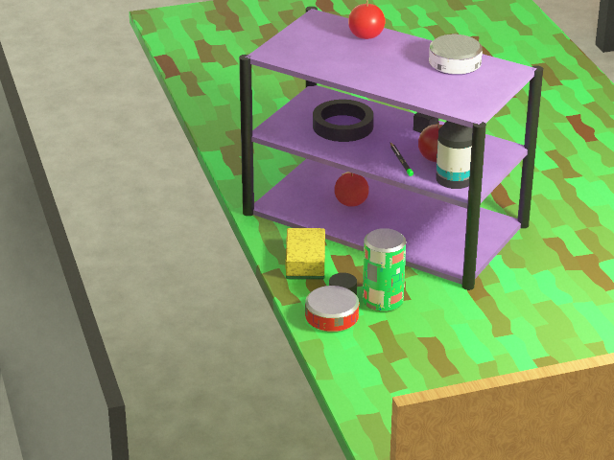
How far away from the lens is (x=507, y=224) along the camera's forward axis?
110.59 inches

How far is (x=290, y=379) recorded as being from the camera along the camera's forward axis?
12.562 feet

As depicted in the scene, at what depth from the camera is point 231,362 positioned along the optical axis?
3883mm

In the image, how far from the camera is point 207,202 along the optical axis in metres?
4.469

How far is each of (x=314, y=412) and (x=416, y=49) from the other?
125.6 cm

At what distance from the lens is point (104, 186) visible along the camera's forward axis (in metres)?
4.538

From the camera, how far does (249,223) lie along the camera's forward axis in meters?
2.828

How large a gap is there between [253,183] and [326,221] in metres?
0.142

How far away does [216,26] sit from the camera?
346.0 cm

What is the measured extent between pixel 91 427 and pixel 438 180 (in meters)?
0.796

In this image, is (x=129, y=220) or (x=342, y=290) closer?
(x=342, y=290)

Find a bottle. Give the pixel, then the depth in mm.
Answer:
(454, 155), 2593 mm

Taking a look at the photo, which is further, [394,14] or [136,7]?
[136,7]

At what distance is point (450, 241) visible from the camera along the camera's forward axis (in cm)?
276.7

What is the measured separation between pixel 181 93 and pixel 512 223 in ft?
2.519

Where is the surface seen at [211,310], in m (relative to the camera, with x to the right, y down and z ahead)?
(-0.237, 0.199, 4.058)

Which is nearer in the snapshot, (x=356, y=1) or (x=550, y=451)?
(x=550, y=451)

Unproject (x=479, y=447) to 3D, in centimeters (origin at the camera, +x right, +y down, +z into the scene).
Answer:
(22.3, 28.1, 211.7)
